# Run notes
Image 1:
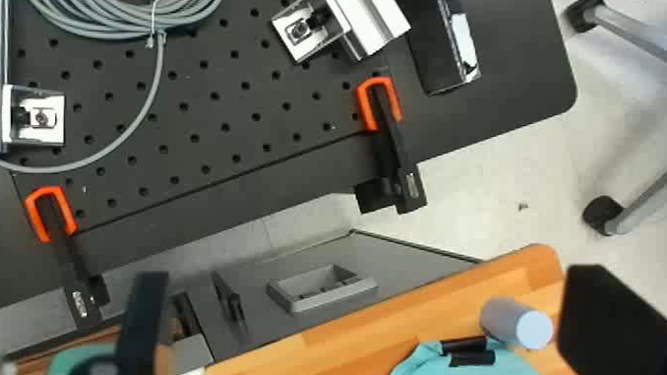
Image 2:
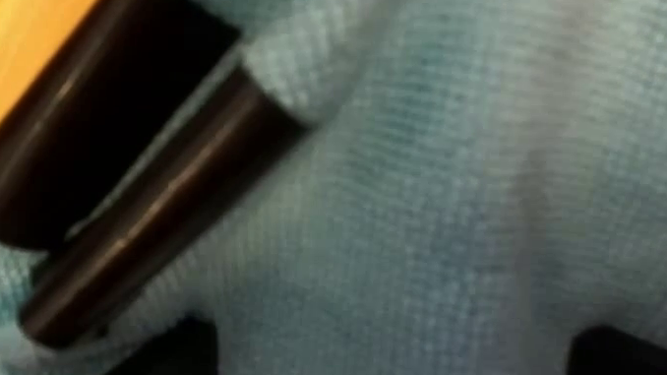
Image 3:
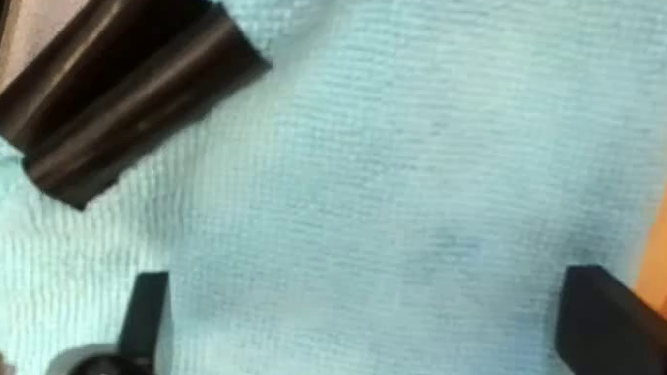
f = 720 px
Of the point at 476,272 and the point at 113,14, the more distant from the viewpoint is the point at 476,272.
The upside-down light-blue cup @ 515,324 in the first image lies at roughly 760mm from the camera.
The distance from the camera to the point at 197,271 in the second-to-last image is 129mm.
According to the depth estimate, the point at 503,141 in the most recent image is 165mm from the camera.
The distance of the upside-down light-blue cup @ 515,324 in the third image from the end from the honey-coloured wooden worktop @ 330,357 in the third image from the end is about 192mm.
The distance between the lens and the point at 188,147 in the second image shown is 107mm.
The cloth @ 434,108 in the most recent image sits 161mm from the camera.
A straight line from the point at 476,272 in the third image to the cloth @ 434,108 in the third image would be 41mm long.
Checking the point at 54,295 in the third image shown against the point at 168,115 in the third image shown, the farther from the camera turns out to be the point at 54,295 in the third image shown.
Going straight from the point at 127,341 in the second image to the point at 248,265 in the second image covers 27mm.
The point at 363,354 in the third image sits 180mm from the camera.
